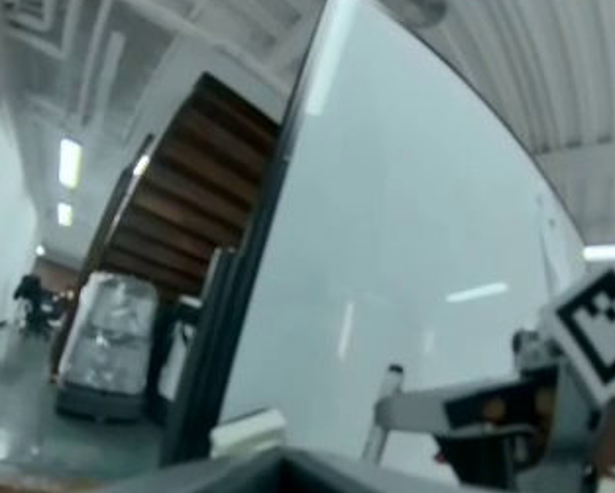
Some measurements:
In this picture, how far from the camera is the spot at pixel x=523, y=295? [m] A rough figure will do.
I'd say 0.53 metres.
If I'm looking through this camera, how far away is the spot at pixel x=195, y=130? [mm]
2202 millimetres, roughly.
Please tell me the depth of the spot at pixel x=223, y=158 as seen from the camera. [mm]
Roughly 2434 millimetres.
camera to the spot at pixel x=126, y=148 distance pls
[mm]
Maybe 2596 millimetres.
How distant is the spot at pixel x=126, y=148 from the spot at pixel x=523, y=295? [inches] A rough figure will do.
I get 125 inches.
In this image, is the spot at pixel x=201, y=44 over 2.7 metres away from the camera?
no
